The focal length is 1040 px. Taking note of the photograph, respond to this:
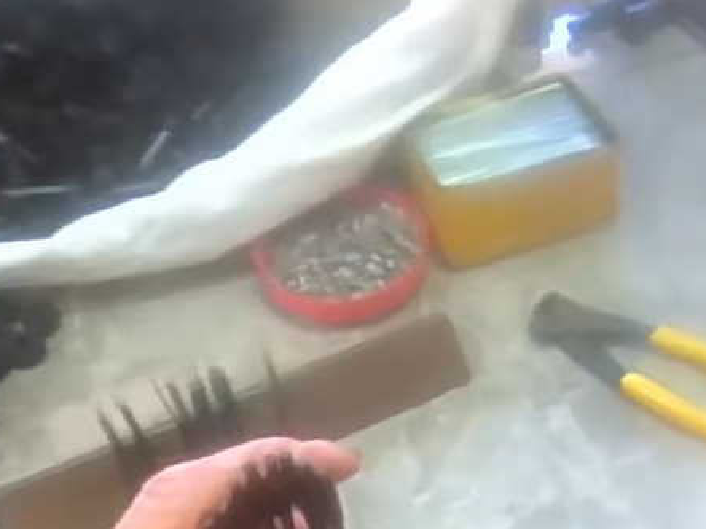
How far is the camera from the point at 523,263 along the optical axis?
57.4cm

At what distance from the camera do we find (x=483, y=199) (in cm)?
57.7

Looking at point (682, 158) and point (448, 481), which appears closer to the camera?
point (448, 481)

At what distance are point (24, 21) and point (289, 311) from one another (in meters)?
0.23

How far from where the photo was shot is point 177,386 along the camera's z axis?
1.666ft

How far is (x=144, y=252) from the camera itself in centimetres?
56.3

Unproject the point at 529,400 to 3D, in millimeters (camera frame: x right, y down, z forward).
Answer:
(88, 68, 511)

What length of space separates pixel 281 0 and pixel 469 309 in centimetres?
21.0

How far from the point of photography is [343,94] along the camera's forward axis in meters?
0.58

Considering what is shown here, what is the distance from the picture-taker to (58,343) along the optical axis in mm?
579

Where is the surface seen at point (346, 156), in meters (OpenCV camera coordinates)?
(-0.001, -0.057, 0.572)

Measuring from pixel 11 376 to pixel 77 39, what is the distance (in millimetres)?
199

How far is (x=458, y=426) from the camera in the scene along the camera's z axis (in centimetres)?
50.7

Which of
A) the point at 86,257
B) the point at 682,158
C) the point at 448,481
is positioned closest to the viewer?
the point at 448,481

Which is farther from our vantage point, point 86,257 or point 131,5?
point 131,5

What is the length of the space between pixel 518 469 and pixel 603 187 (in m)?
0.18

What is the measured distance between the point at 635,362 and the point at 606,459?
0.06m

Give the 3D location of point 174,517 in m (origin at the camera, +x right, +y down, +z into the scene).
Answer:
(-0.036, 0.054, 0.231)

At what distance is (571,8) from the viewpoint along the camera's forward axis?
2.443ft

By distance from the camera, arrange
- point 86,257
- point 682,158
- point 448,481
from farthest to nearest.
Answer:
point 682,158 → point 86,257 → point 448,481

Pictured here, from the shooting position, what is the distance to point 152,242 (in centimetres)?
56.3

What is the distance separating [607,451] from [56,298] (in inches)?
12.06
